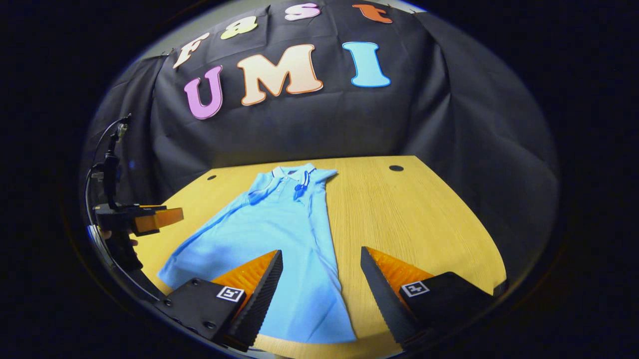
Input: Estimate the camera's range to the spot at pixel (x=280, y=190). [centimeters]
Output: 49.4 centimeters
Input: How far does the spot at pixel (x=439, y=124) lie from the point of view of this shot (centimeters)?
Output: 58.0 centimeters
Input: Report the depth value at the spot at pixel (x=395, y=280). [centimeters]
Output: 7.8 centimeters
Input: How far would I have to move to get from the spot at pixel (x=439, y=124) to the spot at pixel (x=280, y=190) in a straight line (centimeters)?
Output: 80.9 centimeters
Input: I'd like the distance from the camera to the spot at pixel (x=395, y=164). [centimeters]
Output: 56.2 centimeters
